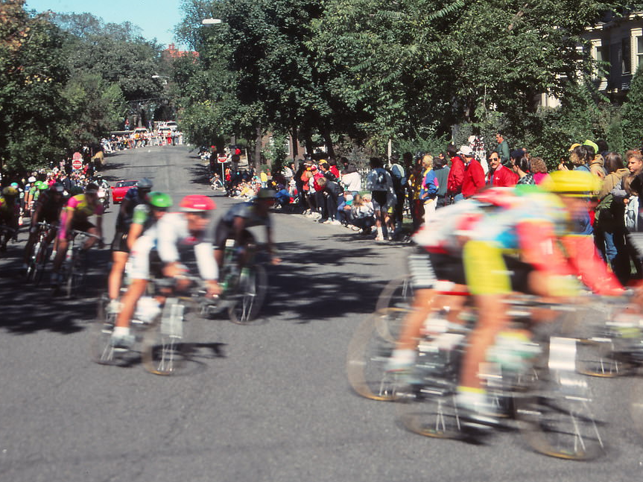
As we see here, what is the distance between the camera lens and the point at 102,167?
24.0 meters

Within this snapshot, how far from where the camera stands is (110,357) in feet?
27.6

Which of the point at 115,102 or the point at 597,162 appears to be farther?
the point at 115,102

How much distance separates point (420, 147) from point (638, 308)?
27.2 metres

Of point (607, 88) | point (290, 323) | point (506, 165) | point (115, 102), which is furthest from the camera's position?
point (115, 102)

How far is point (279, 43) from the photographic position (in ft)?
116

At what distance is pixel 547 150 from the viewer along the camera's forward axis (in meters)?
20.7

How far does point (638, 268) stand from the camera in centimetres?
1075

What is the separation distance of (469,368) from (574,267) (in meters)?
1.22

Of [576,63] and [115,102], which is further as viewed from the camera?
[115,102]

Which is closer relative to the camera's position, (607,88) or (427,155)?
(427,155)

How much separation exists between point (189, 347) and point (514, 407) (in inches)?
141

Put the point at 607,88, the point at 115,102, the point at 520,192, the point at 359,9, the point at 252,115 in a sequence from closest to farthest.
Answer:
the point at 520,192
the point at 359,9
the point at 252,115
the point at 607,88
the point at 115,102

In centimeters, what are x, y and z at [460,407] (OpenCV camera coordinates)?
(99, 118, 594)

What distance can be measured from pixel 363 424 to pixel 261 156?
185ft

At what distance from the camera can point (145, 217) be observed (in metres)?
8.43

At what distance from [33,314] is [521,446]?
818 cm

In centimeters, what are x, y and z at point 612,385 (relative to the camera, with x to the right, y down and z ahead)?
(220, 109, 631)

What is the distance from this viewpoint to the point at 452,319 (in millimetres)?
6070

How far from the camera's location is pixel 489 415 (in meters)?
5.79

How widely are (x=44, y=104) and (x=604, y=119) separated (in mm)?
25602

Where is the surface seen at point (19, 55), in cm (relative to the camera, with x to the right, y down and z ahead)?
(-1298, -798, 3591)

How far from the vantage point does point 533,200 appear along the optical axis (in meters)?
5.59
